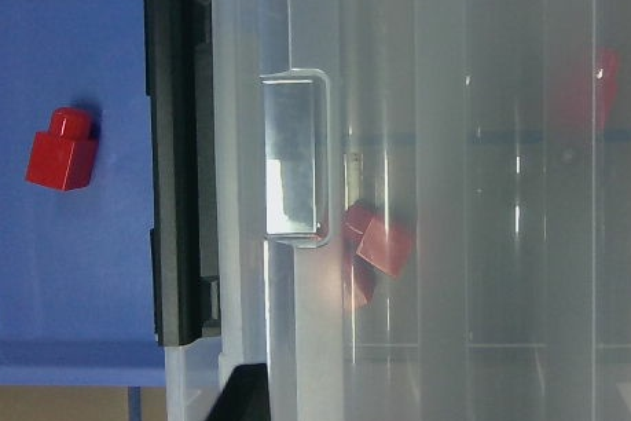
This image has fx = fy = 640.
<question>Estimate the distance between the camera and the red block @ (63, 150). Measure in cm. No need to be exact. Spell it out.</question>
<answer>forty-five centimetres</answer>
